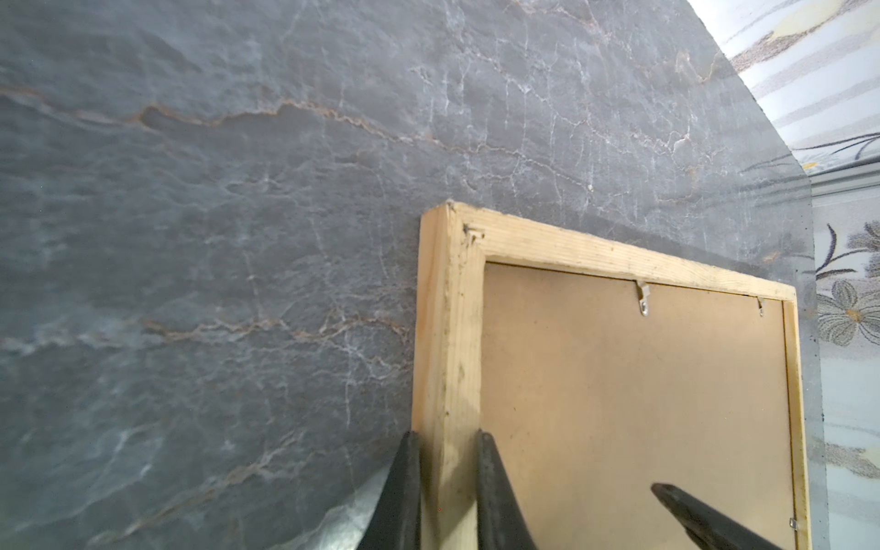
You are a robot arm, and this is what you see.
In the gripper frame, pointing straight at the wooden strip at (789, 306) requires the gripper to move down.
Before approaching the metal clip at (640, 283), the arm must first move 11.1 cm right and 0.3 cm up.
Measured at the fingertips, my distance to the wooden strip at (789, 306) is 43.4 cm.
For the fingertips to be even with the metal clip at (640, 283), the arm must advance 9.3 cm.
